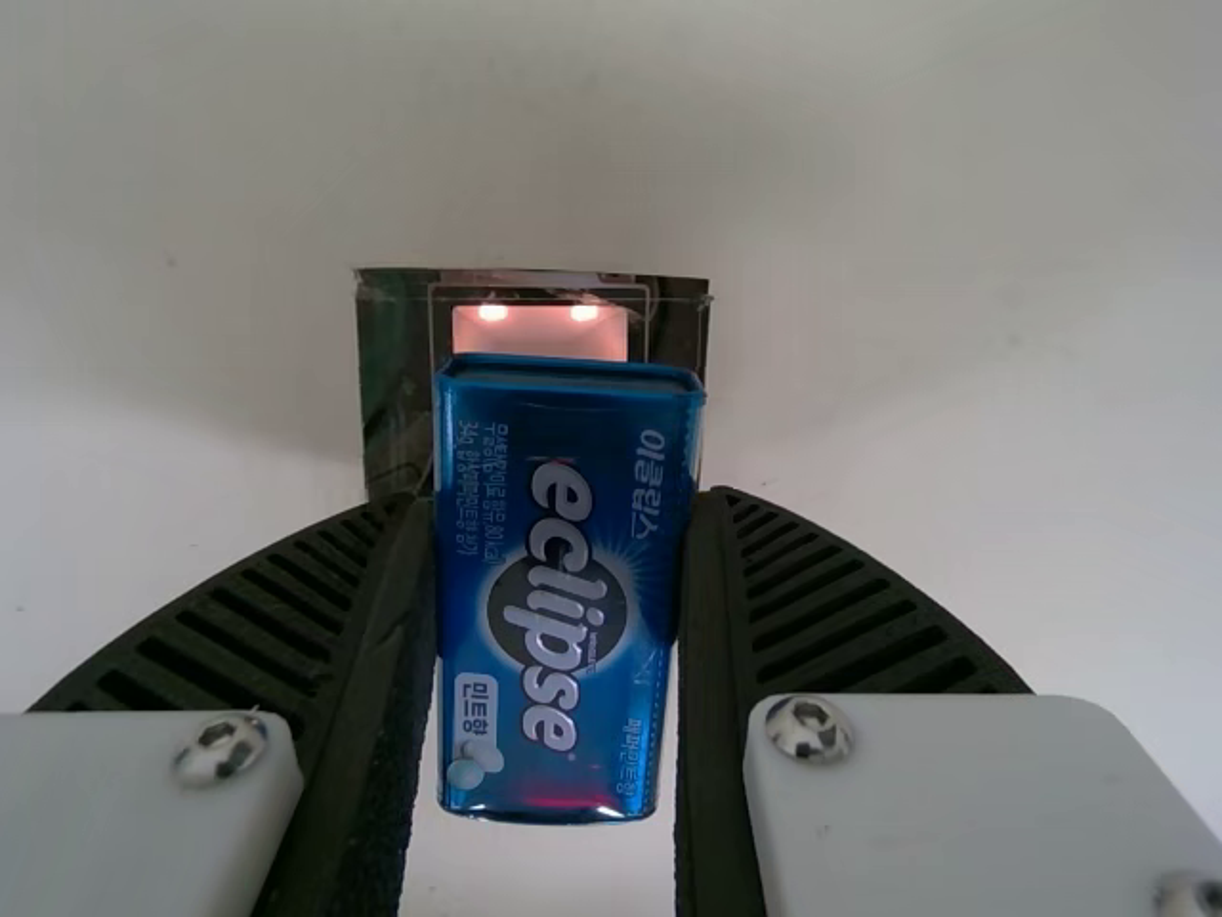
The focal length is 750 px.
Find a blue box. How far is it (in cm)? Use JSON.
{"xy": [566, 457], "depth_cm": 11.0}
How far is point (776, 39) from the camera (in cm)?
13.6
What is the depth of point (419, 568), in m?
0.104
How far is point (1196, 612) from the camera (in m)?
0.177
